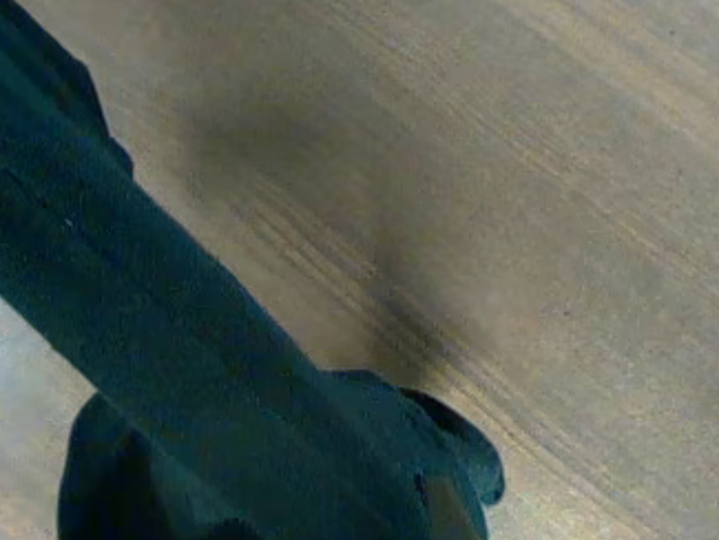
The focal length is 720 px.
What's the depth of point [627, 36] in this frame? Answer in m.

0.568 m

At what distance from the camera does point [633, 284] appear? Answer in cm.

51.9 cm

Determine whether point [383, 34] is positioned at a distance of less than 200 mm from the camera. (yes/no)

no

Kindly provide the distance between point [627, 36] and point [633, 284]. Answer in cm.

20.7 cm

